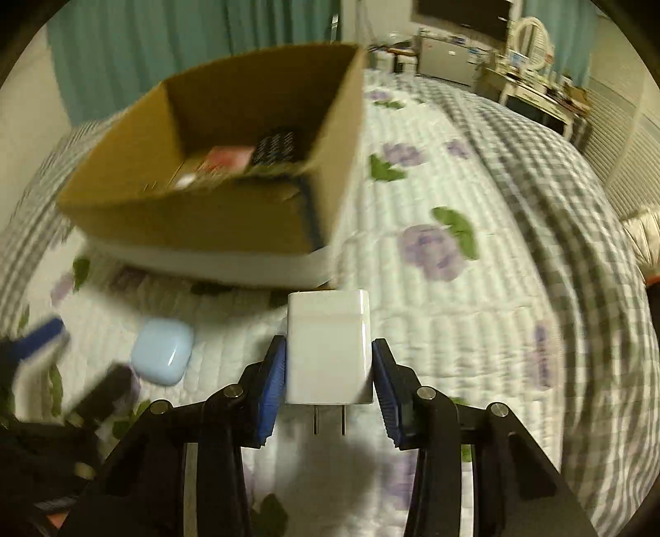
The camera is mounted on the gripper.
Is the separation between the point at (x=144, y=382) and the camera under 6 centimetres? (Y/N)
N
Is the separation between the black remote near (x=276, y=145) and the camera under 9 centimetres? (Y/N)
N
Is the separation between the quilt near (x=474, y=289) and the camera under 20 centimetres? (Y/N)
Y
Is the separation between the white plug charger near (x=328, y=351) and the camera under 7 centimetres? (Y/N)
N
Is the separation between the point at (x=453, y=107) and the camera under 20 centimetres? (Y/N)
N
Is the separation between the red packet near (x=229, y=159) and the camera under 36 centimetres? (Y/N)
Y
